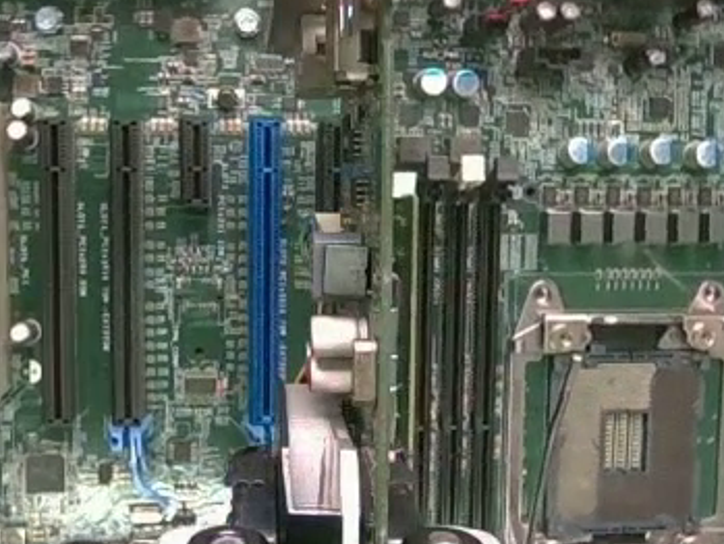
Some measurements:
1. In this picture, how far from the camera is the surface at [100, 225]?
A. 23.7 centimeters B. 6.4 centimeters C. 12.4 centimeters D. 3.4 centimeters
A
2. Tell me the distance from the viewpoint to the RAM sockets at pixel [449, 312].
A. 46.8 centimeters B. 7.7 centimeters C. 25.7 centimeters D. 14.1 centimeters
C
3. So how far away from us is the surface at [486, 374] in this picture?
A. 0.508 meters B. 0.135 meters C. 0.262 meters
C
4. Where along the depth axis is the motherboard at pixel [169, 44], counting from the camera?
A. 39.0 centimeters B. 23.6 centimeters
B
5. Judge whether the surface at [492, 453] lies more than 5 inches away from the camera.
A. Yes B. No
A
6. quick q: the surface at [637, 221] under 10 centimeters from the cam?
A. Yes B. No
B
